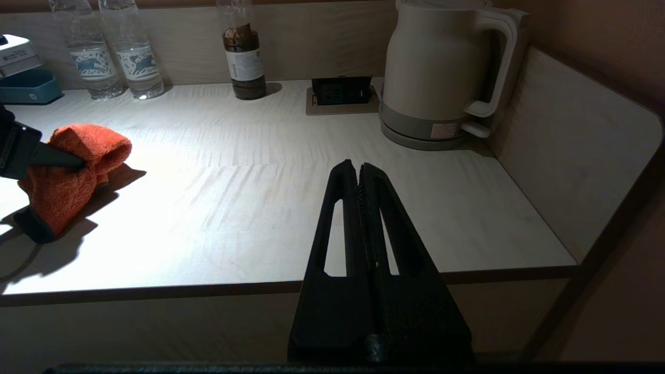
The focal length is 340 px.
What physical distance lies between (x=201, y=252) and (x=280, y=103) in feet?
1.22

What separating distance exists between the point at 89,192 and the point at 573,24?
57.1 centimetres

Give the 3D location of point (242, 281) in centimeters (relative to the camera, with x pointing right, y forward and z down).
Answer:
(-8.8, 32.2, 9.0)

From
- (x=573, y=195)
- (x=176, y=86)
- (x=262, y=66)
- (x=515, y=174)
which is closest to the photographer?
(x=573, y=195)

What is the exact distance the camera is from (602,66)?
30.9 cm

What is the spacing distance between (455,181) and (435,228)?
0.10 meters

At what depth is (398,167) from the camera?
0.47 meters

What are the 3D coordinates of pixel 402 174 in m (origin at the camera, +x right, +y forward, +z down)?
(0.090, 0.451, -0.018)

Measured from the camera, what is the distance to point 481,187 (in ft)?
1.40

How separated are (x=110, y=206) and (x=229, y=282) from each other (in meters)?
0.21

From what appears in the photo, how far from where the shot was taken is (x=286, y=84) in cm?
71.4

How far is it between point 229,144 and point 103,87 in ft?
1.16

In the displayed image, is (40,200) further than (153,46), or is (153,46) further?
(153,46)

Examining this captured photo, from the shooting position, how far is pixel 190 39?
2.193 ft

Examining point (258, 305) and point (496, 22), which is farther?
point (496, 22)

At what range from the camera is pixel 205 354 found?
0.38 m

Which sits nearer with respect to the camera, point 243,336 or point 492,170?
point 243,336

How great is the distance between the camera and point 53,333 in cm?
34.8

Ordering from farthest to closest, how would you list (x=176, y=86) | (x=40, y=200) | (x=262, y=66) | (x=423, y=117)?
(x=176, y=86)
(x=262, y=66)
(x=423, y=117)
(x=40, y=200)

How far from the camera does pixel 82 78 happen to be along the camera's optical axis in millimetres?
651

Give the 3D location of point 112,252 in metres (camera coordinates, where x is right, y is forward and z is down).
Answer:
(-0.235, 0.353, 0.069)

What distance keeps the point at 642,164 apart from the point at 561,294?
15.8cm

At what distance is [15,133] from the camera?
0.32 meters
